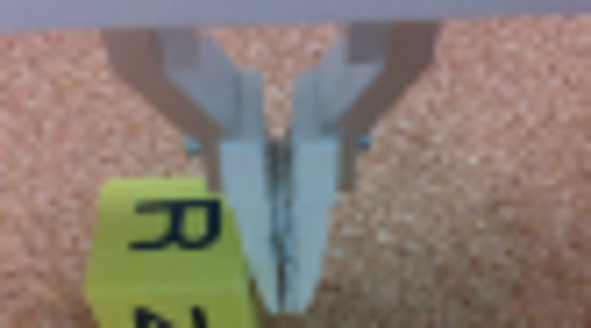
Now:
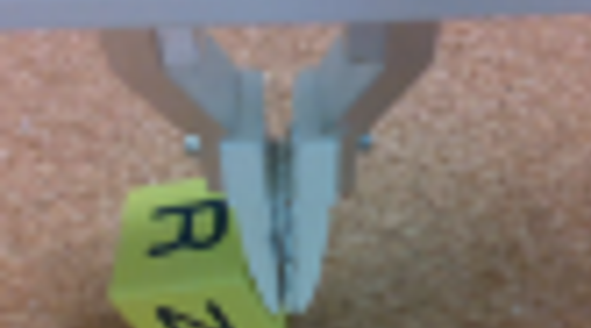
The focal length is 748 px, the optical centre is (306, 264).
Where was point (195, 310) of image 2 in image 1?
moved
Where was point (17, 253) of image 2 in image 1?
out of view
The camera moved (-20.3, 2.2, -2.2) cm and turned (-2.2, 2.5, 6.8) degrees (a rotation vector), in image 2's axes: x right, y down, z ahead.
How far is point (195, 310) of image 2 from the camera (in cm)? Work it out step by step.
Match in image 1: it moved, so can't triangulate
Estimated depth ≈ 18.6 cm
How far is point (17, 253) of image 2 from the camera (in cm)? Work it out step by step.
Match in image 1: out of view, so can't triangulate
Estimated depth ≈ 22.7 cm
